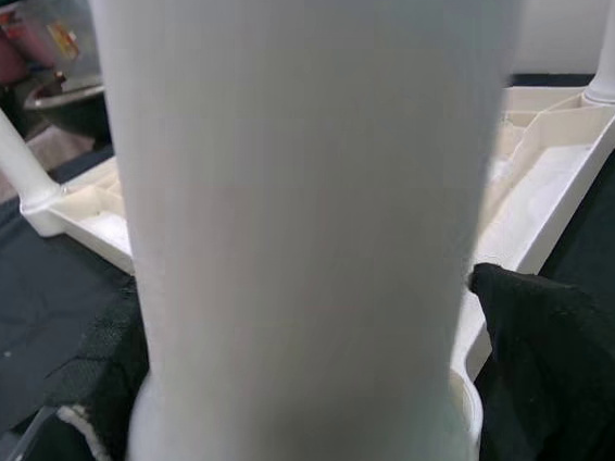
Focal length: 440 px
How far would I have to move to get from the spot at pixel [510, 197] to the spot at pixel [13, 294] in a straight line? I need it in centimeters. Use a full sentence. The straight-line distance between the spot at pixel [510, 197] and the spot at pixel [13, 294] is 46.5 cm.
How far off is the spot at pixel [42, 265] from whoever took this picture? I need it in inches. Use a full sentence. The spot at pixel [42, 265] appears at a camera distance of 18.5 in.
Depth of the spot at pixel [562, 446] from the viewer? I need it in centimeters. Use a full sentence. The distance from the camera to the spot at pixel [562, 446] is 6.8 cm.
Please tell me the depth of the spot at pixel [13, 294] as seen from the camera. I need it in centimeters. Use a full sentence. From where the picture was taken, the spot at pixel [13, 294] is about 43.7 cm away.
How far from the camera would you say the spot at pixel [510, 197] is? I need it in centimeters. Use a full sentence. The spot at pixel [510, 197] appears at a camera distance of 31.4 cm.
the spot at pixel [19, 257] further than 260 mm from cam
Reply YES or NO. YES
